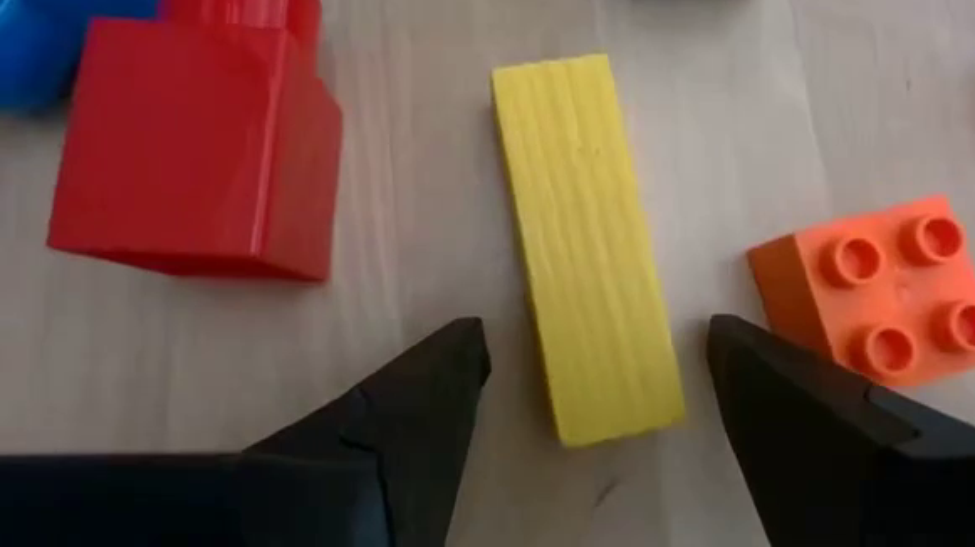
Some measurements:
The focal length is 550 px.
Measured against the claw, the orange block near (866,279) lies right.
